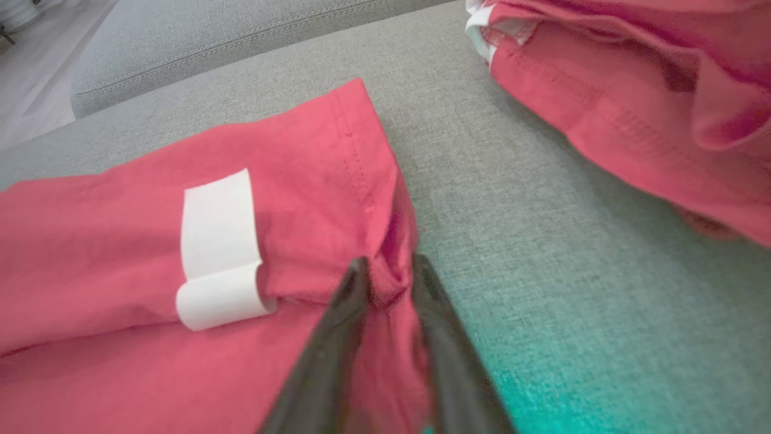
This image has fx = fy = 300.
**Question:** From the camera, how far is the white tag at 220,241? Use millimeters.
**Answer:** That's 95 millimeters.

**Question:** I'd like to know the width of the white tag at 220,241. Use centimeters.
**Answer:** 2.5 centimeters, roughly.

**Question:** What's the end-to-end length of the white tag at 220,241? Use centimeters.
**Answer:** About 4.9 centimeters.

